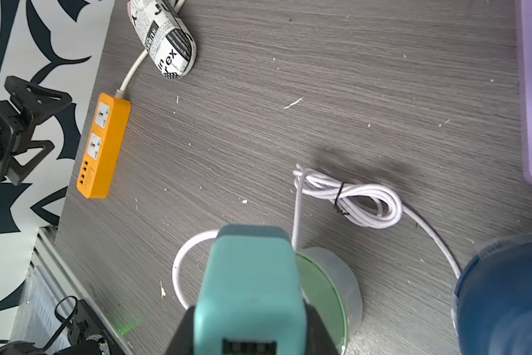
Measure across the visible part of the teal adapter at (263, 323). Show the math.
Physical size ≈ 2.6 cm
Endpoints: (193, 322), (306, 325)
Size in pixels = √((306 − 193)² + (325 − 322)²) = 113 px
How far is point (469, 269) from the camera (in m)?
0.18
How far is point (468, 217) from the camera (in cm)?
23.8
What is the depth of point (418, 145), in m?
0.26
